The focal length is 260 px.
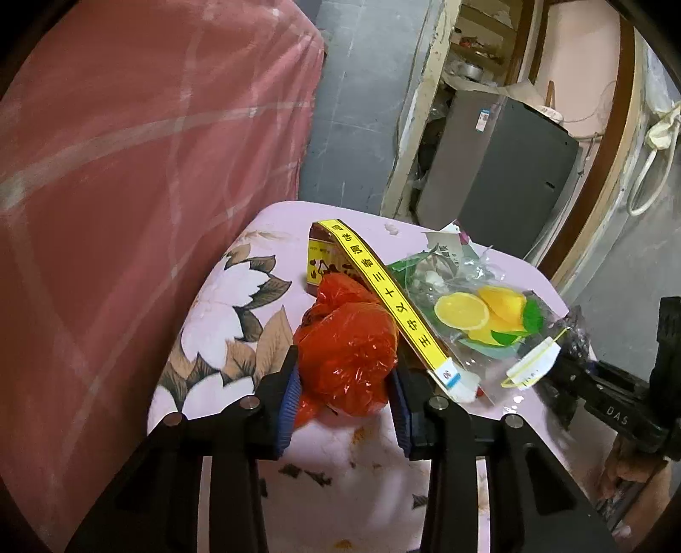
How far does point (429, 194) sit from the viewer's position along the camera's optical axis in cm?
127.8

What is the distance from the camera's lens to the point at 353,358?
9.7cm

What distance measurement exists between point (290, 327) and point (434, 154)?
1418 mm

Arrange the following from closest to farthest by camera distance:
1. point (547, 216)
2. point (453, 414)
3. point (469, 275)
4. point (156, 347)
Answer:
1. point (453, 414)
2. point (156, 347)
3. point (469, 275)
4. point (547, 216)

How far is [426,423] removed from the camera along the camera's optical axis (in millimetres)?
70

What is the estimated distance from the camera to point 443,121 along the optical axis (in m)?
1.129

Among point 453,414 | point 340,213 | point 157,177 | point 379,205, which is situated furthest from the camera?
point 379,205

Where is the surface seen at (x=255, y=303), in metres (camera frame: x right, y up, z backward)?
(-0.062, -0.012, -0.180)

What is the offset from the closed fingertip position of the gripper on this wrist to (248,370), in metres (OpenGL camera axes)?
(-0.054, -0.014, -0.009)

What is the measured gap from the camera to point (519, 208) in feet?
2.991

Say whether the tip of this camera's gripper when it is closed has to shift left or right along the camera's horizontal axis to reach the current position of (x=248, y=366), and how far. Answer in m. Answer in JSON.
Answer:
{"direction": "left", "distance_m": 0.055}

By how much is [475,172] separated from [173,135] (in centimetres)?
103.9

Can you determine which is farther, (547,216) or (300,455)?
(547,216)

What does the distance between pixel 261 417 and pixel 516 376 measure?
13.6cm

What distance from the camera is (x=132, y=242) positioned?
96mm

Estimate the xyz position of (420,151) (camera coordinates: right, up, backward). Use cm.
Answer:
(46.7, 80.7, -135.6)

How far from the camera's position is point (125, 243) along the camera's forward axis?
0.298 feet

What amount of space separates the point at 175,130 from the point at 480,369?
0.700 feet

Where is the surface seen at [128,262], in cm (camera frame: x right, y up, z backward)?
(-10.5, 1.2, -9.6)

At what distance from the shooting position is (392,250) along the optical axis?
27.9cm

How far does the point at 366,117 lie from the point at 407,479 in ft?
1.948

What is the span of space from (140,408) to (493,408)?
0.773ft

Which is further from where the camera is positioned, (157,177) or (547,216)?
(547,216)

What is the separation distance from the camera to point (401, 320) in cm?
13.8

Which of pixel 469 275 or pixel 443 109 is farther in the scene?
pixel 443 109

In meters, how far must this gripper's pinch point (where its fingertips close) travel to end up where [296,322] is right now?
0.057

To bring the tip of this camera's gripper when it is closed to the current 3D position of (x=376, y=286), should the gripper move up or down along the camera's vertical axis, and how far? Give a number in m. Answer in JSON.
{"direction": "up", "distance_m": 0.035}
